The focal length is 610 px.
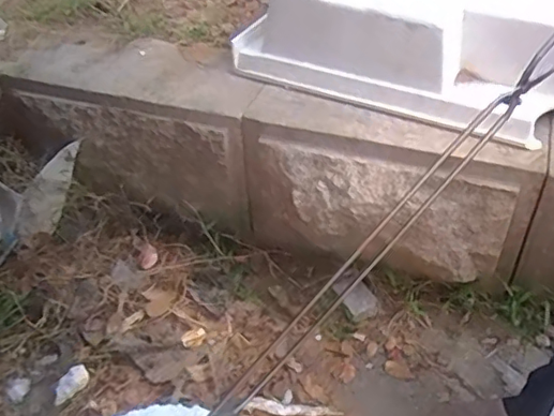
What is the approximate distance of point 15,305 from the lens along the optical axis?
1.017 m

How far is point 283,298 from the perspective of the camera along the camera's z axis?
1.135 metres

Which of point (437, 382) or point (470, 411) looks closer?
point (470, 411)

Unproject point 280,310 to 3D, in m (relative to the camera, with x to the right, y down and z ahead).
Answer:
(0.006, 0.188, 1.124)

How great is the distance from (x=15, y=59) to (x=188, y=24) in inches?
13.67

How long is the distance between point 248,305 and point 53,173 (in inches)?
16.44

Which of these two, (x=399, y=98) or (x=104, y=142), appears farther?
(x=104, y=142)

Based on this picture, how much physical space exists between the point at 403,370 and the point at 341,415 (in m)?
0.139

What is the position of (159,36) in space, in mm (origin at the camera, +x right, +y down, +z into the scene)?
(-229, -333, 1200)

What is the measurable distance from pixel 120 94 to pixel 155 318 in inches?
14.96

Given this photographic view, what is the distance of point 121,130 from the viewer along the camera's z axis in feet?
3.496

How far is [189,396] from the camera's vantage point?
991 mm

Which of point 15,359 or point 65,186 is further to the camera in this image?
point 65,186

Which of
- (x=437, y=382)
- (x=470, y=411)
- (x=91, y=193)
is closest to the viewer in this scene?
(x=470, y=411)

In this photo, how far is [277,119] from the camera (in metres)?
1.007

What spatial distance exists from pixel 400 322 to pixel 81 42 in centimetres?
79.5

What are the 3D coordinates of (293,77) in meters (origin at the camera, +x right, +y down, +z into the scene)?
(0.027, -0.219, 1.028)

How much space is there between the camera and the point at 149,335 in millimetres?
1028

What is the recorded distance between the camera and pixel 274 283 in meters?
1.152

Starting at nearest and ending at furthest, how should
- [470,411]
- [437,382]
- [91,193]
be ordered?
[470,411] → [437,382] → [91,193]

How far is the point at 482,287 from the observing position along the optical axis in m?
1.049

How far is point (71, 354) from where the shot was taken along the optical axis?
39.64 inches

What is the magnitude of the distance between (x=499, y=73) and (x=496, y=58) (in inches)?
1.01
